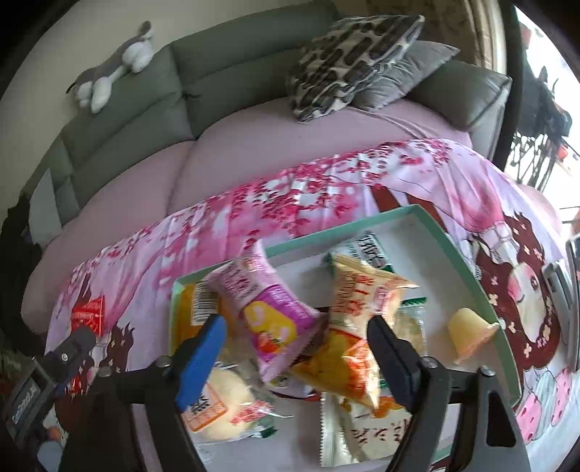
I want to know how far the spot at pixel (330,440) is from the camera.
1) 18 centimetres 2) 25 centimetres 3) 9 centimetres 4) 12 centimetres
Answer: 4
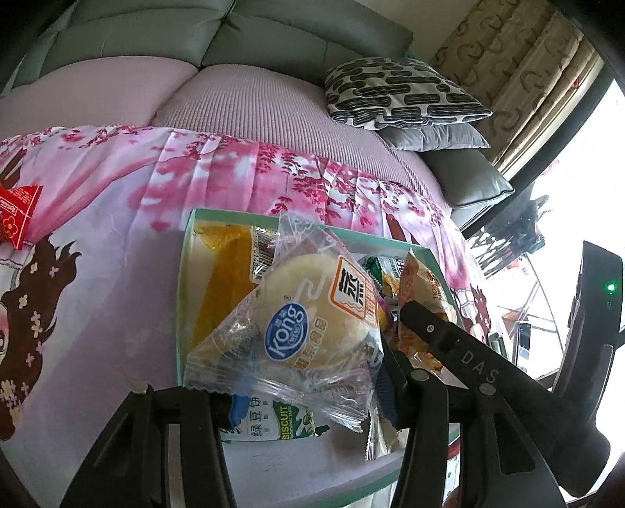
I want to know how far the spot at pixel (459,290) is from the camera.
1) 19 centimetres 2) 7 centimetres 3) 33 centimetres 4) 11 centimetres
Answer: 3
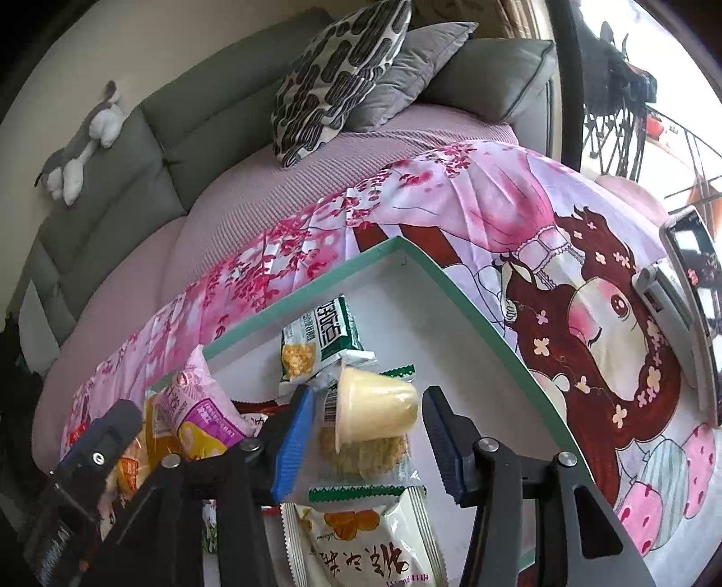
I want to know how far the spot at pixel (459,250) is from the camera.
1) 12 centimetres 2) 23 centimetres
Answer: 2
